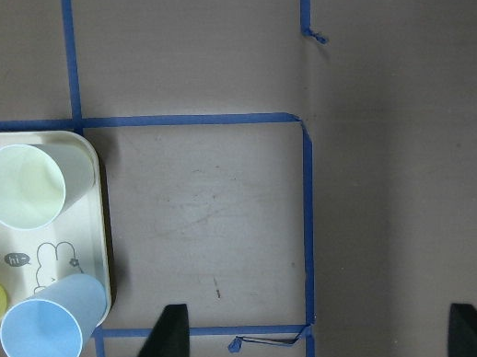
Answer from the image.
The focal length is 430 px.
Were the photo printed and hung upside down on a wall, which of the blue cup seen at (44, 339) or the green cup seen at (27, 187) would be seen nearer the floor?
Answer:
the green cup
If a printer prints this photo starting from its bottom edge, which of the blue cup seen at (44, 339) or the green cup seen at (27, 187) gets printed first?
Answer:
the blue cup
